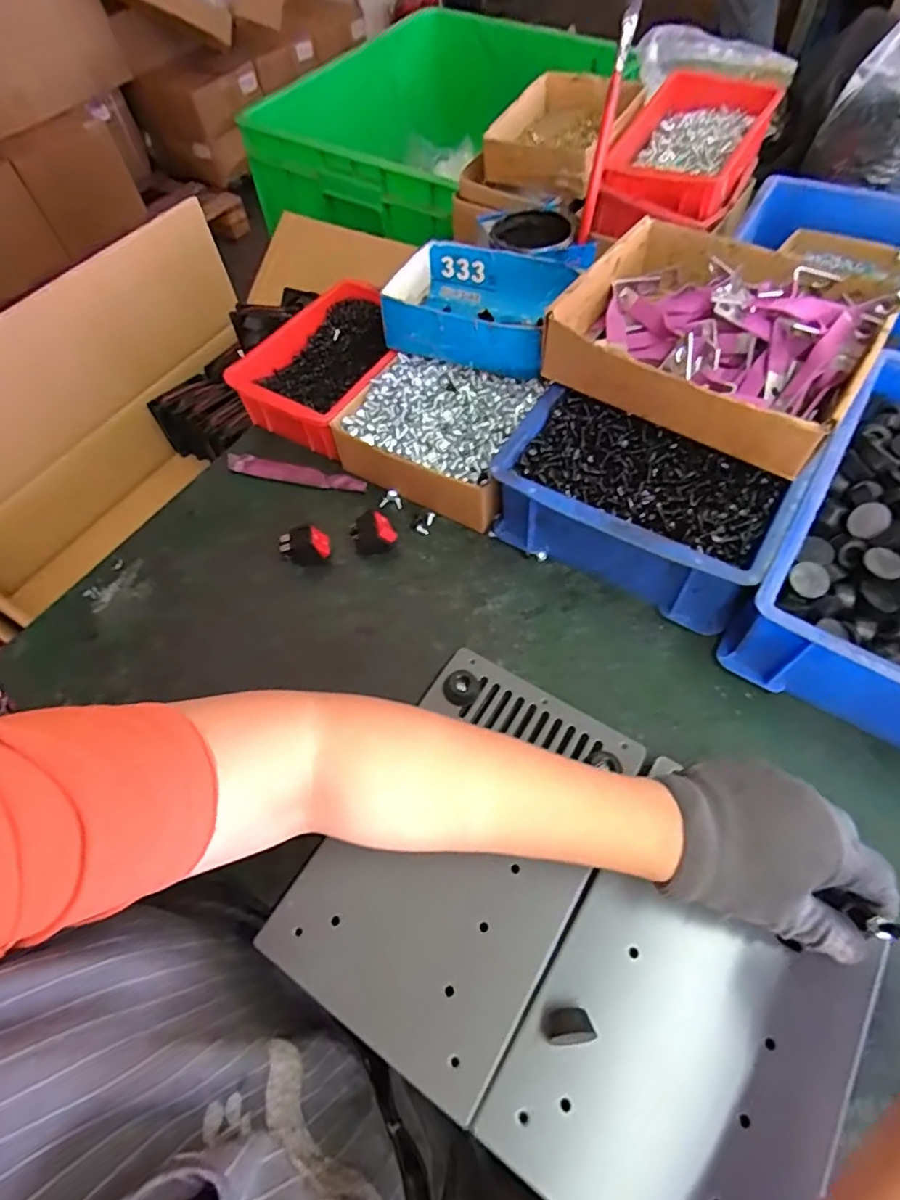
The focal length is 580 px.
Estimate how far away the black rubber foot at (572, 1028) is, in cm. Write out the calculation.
Edges: (541, 1030), (596, 1030)
Physical span: about 2.9 cm
Span in the image = 596 - 541 = 55 px
Depth = focal length * physical span / span in the image = 580 * 2.9 / 55 = 30.6 cm
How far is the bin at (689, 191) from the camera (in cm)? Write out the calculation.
Edges: (682, 70), (617, 238)
Physical span: about 20.6 cm
Span in the image = sqrt((682 - 617)^2 + (238 - 70)^2) = 180 px
Depth = focal length * physical span / span in the image = 580 * 20.6 / 180 = 66.4 cm
